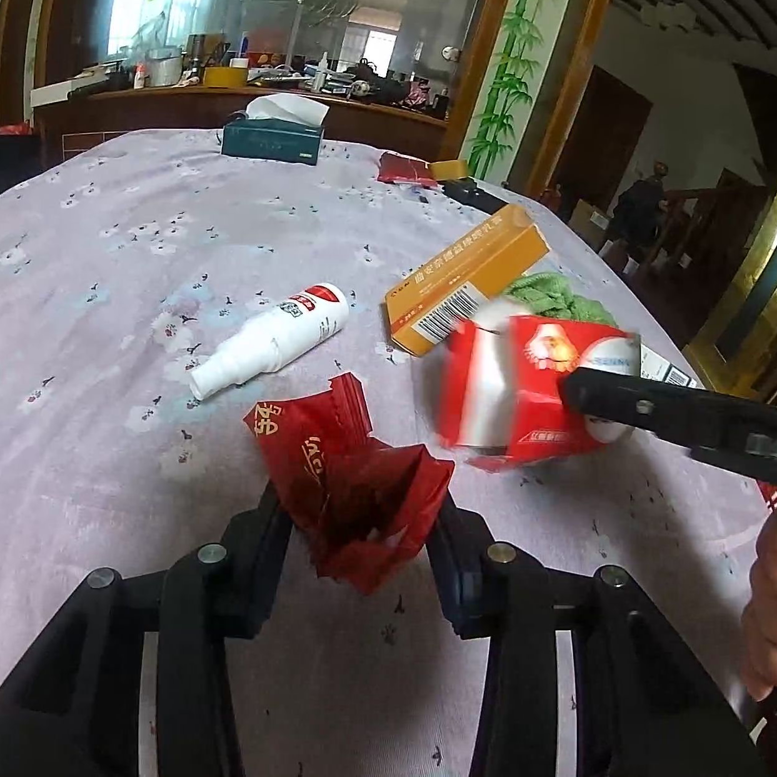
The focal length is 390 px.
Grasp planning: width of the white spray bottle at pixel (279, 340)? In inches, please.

1.2 inches

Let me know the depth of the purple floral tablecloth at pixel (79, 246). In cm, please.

24.8 centimeters

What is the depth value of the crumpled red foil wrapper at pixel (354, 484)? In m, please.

0.099 meters

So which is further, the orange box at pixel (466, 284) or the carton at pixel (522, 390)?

the orange box

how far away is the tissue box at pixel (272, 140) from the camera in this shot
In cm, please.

46.6 centimeters

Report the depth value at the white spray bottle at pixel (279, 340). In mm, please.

184 millimeters

